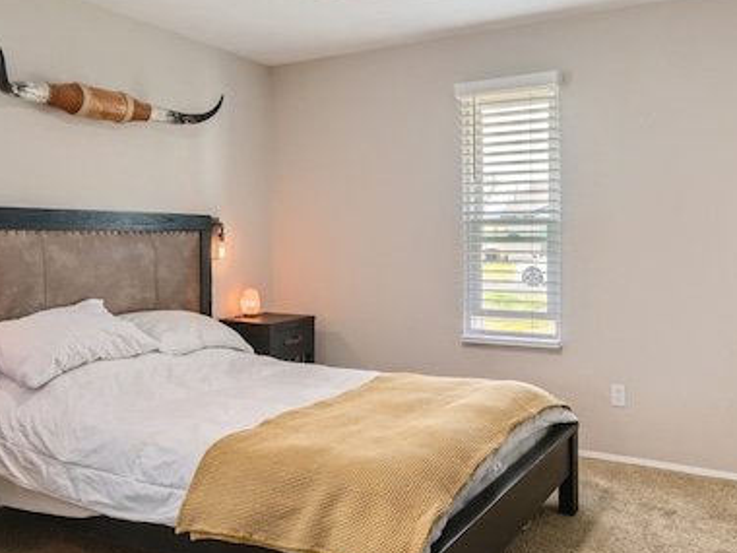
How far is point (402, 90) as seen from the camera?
15.2 ft

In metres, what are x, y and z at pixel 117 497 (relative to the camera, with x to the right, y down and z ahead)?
(-0.87, 0.77, 2.46)

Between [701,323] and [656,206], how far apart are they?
0.66 m

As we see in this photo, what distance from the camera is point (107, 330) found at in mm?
3269

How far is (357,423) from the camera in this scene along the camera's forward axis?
8.54ft

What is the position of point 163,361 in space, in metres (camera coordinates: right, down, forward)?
(-0.97, 0.40, 3.33)

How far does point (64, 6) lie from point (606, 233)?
3.20m

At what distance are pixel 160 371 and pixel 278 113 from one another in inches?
98.9

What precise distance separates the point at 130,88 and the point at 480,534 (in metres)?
3.07

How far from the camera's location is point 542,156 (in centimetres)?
424

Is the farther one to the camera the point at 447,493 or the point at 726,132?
the point at 726,132

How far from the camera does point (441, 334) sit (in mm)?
4612

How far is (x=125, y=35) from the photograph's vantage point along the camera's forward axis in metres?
3.91

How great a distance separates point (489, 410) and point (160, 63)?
9.38ft

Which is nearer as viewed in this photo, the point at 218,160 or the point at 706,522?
the point at 706,522

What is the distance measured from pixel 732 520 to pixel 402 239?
7.80 ft

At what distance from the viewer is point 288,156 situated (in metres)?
5.11

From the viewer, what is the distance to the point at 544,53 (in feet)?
13.7

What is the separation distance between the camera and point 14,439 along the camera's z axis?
109 inches

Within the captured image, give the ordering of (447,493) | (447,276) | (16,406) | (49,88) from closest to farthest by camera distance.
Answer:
(447,493) < (16,406) < (49,88) < (447,276)

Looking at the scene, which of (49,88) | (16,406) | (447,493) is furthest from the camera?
(49,88)

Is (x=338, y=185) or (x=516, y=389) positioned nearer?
(x=516, y=389)

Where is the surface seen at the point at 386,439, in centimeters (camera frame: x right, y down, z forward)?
(6, 53, 237)
